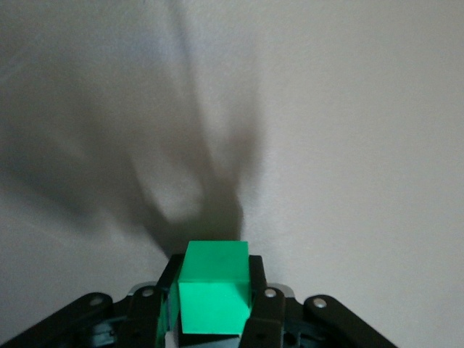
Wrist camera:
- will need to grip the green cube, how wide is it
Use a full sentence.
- The true width of the green cube is 32 millimeters.
